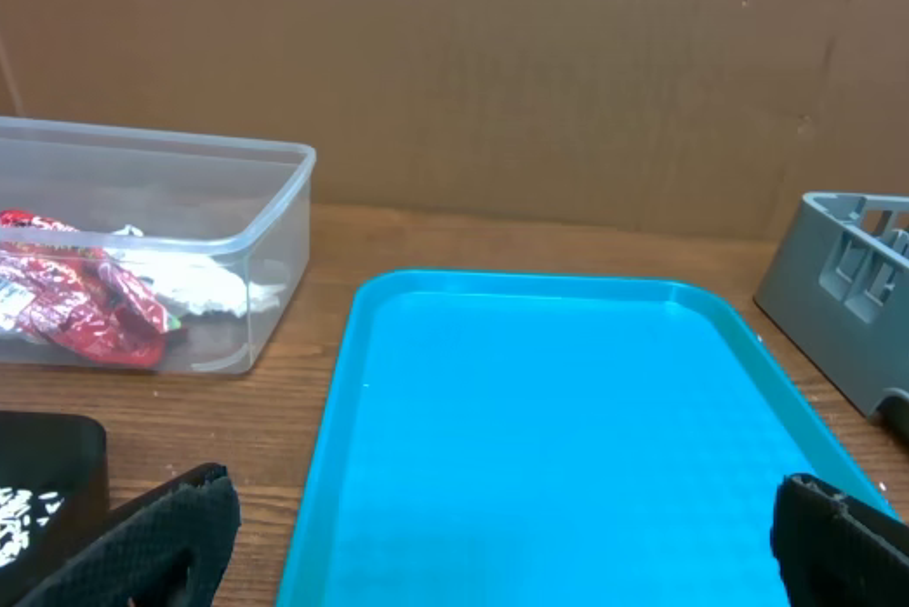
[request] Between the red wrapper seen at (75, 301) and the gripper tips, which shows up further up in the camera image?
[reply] The red wrapper seen at (75, 301).
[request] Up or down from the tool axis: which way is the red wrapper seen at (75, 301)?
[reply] Down.
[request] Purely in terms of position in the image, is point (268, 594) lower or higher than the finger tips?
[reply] Lower.
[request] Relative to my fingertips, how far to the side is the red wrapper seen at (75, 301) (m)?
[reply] Left 0.239 m.
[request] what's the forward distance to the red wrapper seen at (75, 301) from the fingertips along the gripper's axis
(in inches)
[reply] 8.1 in.
